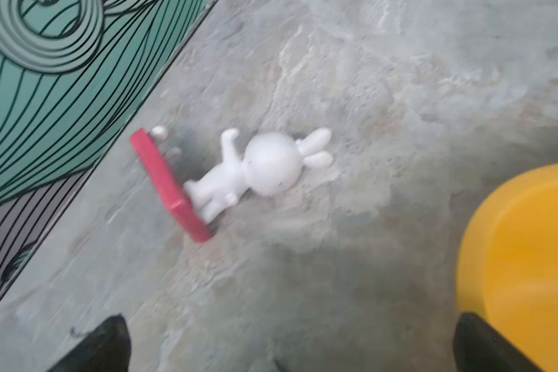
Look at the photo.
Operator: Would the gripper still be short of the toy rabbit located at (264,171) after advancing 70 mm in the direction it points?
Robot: yes
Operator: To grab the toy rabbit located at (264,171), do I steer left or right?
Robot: In the photo, the toy rabbit located at (264,171) is found to the left of the gripper.
